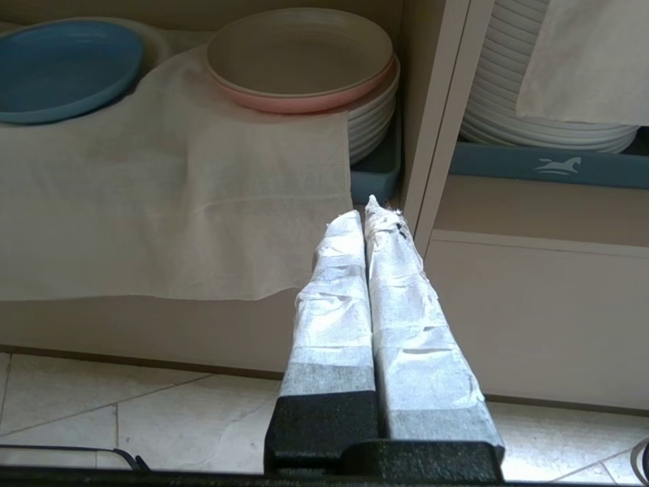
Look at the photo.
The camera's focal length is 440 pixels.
For this image, determine the depth of the point at (636,132).
A: 4.232 m
B: 0.472 m
C: 2.037 m
D: 0.980 m
B
Give the 3D distance separating the point at (209,122) and the point at (129,146).
A: 0.087 m
B: 0.049 m
C: 0.268 m
D: 0.153 m
A
Would the point at (129,146) be more than 0.2 m from the camera in this shot?
A: Yes
B: No
A
does the point at (174,191) exceed 0.3 m in distance from the camera
A: No
B: Yes
B
Which is closer to the camera if you compare the point at (209,122) and the point at (264,383)?
A: the point at (264,383)
B: the point at (209,122)
B
Report the depth value at the point at (11,189).
A: 0.241 m
B: 0.435 m
C: 0.782 m
D: 0.134 m
B
